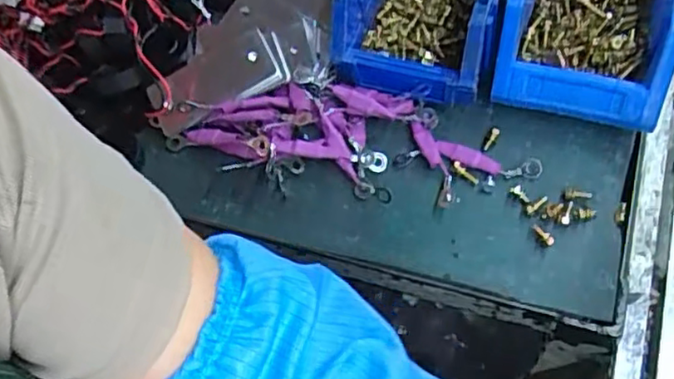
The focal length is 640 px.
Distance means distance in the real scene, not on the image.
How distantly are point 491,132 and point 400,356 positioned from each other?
19.3cm

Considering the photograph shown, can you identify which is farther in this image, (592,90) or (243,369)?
(592,90)

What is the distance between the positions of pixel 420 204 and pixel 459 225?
2.9cm

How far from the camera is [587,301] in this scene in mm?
368

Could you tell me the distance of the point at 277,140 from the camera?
42.6 centimetres

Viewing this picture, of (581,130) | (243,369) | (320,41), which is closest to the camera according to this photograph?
(243,369)

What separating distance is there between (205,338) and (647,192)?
311mm

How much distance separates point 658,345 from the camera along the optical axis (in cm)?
37.7

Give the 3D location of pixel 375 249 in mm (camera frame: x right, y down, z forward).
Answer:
(25, 38, 405)

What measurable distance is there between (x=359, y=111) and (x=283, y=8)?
0.108 meters

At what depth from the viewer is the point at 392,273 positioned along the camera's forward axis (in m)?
0.399

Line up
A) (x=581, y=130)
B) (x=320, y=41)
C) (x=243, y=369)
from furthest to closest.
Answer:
(x=320, y=41), (x=581, y=130), (x=243, y=369)

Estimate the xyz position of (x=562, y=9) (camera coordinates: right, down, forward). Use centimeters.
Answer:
(16.4, -13.0, 45.0)

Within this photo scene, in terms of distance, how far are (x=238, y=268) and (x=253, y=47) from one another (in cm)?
21.6

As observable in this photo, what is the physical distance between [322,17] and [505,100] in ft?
0.498

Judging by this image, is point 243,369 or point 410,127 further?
point 410,127

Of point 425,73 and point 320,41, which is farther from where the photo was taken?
point 320,41

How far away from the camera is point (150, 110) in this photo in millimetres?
463

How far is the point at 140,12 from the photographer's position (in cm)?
47.4

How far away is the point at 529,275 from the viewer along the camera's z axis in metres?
0.381

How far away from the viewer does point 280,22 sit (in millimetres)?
474

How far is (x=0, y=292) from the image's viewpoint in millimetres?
196

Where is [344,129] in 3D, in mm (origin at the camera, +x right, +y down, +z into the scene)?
(6, -41, 433)
